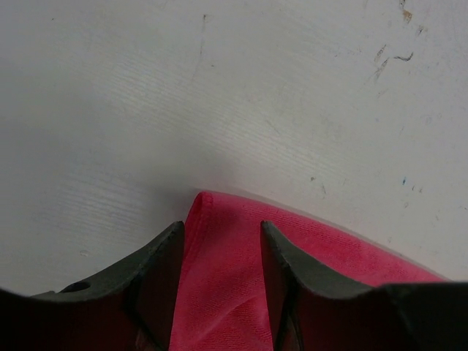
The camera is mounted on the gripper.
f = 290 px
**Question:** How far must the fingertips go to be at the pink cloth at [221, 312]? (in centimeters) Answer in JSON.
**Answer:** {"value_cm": 7.6}

